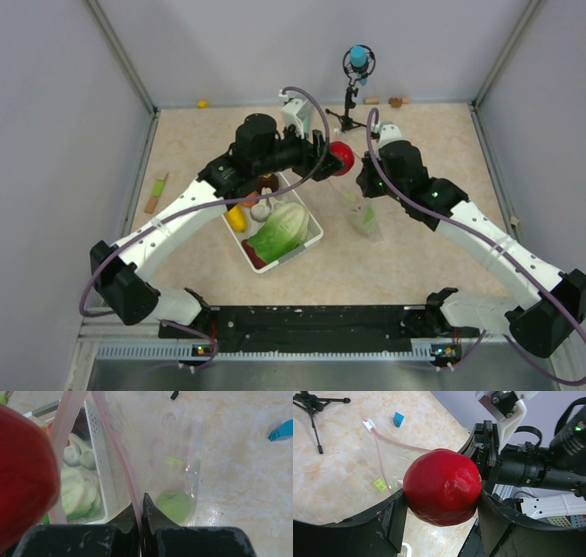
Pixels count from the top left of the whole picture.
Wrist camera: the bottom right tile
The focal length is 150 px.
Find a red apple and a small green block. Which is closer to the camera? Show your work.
Red apple: at (442, 487), depth ~ 11.1 cm
Small green block: at (380, 484), depth ~ 42.7 cm
Compare the depths: 11.1 < 42.7
Answer: red apple
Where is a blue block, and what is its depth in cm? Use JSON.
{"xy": [398, 419], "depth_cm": 49.8}
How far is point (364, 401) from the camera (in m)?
0.494
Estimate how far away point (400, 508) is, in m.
0.114
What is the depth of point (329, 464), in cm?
38.2
